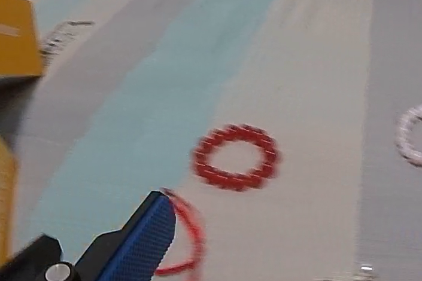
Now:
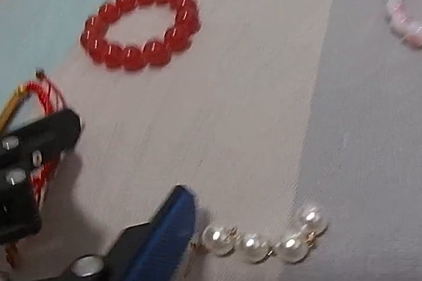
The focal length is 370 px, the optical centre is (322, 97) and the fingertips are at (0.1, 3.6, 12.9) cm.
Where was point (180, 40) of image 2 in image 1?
[269, 169]
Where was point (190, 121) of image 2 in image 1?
[287, 223]
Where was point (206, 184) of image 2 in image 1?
[302, 258]
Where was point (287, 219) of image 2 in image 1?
[352, 271]
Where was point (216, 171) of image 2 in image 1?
[307, 250]
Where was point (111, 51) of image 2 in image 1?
[219, 175]
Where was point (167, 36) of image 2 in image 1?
[259, 166]
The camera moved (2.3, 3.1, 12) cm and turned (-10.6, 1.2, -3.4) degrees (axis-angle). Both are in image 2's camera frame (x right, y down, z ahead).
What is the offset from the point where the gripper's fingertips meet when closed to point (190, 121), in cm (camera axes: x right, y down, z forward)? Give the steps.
In image 1: (287, 223)
Lens distortion: small
With the camera's turn undone = (287, 223) rotated by (10.6, -1.2, 3.4) degrees = (276, 148)
Shift in x = 276 − 190 = 86 px
Pixels from centre = 276 − 322 = -46 px
Depth = (focal length × move right − pixels from centre × move ahead) / shift = (370 × 2.3 − (-46) × 12) / 86 = (851 − (-552)) / 86 = 1403 / 86 = 16.3 cm
Right of the camera ≈ -6.1 cm
Down from the camera ≈ 1.1 cm
From the fingertips = (right, down, depth) − fingertips = (-6.1, 1.1, 16.3) − (0.1, 3.6, 12.9) = (-6.2, -2.5, 3.4) cm
If I closed now, would that point be between the fingertips? no
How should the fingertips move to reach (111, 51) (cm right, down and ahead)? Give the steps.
In image 1: (219, 175)
Lens distortion: too large to triangulate
Depth by eye ≈ 17.4 cm
Right of the camera ≈ -11.4 cm
Down from the camera ≈ -2.5 cm
From the fingertips = (right, down, depth) − fingertips = (-11.4, -2.5, 17.4) − (0.1, 3.6, 12.9) = (-11.5, -6.1, 4.5) cm
If I closed now, would that point be between the fingertips? no
